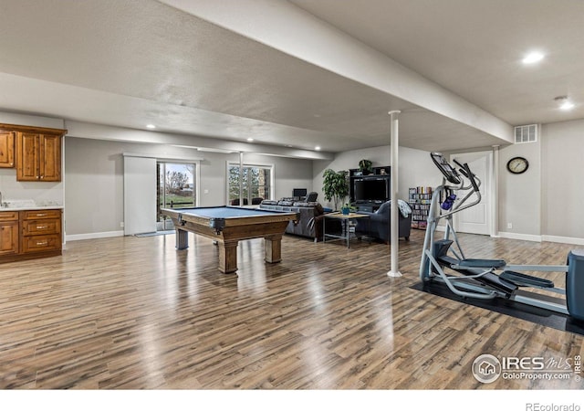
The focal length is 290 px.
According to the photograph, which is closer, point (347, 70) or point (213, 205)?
point (347, 70)

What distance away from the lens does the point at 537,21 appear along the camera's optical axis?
252 cm

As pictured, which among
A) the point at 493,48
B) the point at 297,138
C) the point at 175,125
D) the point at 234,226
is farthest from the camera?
the point at 297,138

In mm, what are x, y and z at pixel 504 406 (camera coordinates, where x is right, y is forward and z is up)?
(1118, 1534, -1061)

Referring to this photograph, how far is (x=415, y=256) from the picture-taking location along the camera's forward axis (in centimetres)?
503

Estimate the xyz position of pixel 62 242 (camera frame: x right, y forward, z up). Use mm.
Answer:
(-4312, 5469, -694)

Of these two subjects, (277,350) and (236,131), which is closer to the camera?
(277,350)

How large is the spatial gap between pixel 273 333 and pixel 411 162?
8.02 meters

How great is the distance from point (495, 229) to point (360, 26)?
6.59 m

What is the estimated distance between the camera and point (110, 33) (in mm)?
2076

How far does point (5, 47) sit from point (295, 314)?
10.6 feet

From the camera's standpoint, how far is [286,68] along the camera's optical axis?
2.61 metres

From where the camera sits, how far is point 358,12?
241cm

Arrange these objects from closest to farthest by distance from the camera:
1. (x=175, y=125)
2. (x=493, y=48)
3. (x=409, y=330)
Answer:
(x=409, y=330) < (x=493, y=48) < (x=175, y=125)

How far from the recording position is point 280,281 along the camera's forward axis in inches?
145

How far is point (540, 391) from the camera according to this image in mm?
1655

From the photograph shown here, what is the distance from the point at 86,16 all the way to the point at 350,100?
2629 millimetres

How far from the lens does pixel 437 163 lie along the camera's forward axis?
11.2 ft

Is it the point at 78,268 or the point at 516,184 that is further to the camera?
the point at 516,184

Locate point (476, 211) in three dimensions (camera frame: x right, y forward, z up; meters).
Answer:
(4.78, 7.53, -0.15)

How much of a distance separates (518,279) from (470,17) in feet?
8.37

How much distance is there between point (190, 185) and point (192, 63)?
6563 millimetres

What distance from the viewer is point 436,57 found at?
3.20 m
